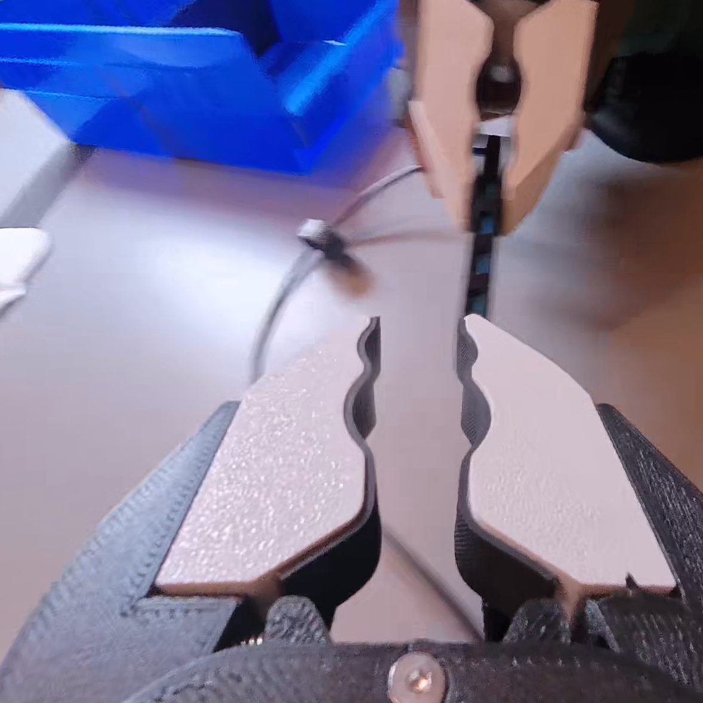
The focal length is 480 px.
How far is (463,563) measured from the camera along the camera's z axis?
74 millimetres

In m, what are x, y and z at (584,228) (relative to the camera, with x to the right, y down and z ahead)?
(0.139, -0.073, 0.265)

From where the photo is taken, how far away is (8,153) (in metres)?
0.505

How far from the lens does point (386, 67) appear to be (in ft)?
1.318

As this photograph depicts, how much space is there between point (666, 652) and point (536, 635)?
1.5cm

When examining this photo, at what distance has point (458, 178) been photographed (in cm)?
19.1

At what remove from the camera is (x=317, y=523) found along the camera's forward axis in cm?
7.2

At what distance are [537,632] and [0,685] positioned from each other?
0.198 ft

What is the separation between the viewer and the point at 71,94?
0.412m

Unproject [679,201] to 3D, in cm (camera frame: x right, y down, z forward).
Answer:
(19.5, -8.9, 25.7)

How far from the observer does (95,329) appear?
330mm

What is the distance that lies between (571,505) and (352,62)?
368 mm

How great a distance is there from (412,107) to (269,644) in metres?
0.204

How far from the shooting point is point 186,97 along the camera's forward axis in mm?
347

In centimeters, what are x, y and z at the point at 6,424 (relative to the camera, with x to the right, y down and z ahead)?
(-18.9, 4.1, 30.4)

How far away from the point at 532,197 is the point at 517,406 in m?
0.131

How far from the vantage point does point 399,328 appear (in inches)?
10.38
